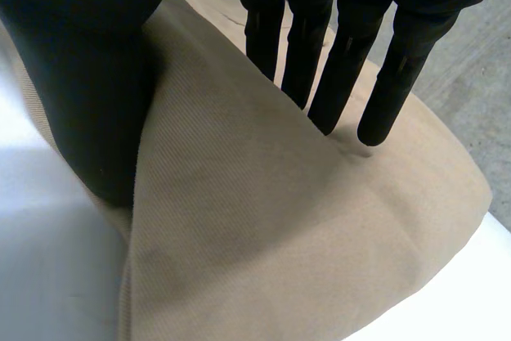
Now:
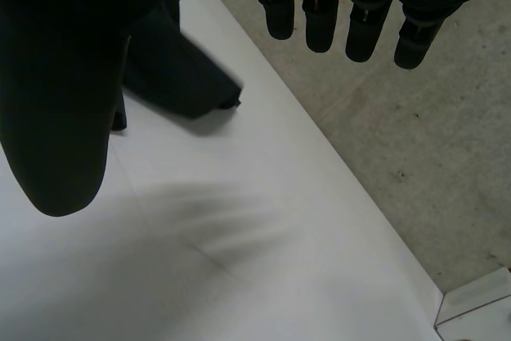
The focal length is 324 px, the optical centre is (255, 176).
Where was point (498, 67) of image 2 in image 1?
out of view
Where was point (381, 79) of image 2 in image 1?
[491, 63]
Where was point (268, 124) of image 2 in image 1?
hidden
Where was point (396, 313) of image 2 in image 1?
out of view
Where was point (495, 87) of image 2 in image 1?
out of view
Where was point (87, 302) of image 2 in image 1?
out of view
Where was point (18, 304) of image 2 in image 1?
out of view
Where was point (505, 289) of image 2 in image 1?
out of view
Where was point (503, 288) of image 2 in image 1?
out of view
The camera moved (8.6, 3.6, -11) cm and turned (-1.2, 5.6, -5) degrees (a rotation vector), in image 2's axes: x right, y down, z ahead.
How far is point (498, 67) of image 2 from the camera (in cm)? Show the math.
Same point in image 1: out of view, so can't triangulate
Depth by eye ≈ 54.5 cm
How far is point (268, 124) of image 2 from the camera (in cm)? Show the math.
Same point in image 1: hidden, so can't triangulate
Depth by eye ≈ 51.0 cm
